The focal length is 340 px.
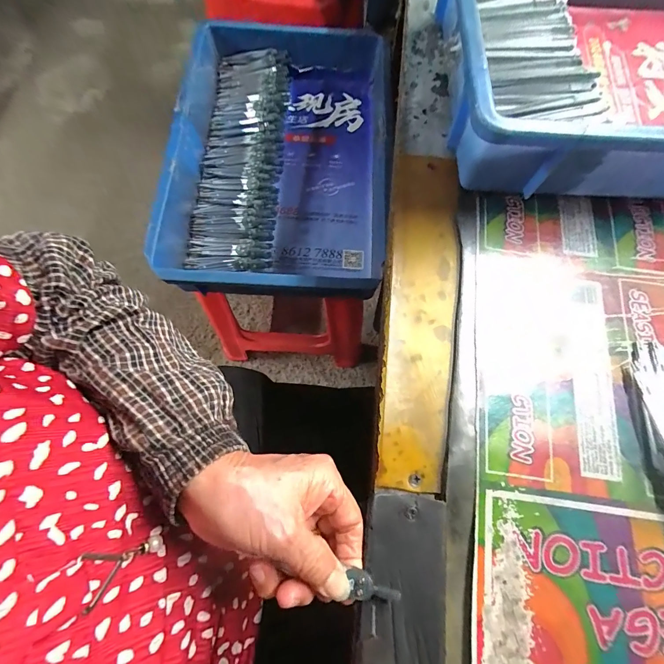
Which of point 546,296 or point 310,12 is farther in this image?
point 310,12

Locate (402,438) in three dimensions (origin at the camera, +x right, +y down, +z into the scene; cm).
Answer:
(5.0, 7.7, 24.4)

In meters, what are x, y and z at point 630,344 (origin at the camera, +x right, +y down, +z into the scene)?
(0.234, 0.009, 0.266)

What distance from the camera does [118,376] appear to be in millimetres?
216

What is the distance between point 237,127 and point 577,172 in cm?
43.7

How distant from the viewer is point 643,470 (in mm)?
239

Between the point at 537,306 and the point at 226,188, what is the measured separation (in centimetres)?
41.4

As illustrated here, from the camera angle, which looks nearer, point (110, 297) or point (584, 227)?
point (110, 297)

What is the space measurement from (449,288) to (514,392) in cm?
9.3

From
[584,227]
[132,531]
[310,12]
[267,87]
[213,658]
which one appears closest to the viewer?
[132,531]

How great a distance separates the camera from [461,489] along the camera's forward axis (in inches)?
9.05

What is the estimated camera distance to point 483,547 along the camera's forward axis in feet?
0.719

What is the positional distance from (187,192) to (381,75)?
343 mm

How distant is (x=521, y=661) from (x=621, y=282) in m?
0.283

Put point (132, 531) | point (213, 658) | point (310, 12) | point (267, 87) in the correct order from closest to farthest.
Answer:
point (132, 531), point (213, 658), point (267, 87), point (310, 12)

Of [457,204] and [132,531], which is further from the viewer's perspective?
[457,204]

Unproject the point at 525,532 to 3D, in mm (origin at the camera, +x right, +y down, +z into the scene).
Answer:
(128, 132, 224)

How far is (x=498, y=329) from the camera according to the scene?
266mm

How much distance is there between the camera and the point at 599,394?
25.5 cm

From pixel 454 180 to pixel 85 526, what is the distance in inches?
14.21

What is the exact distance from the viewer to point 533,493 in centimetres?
23.1

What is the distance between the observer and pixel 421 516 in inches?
8.61

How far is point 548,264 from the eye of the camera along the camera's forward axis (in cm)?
28.7
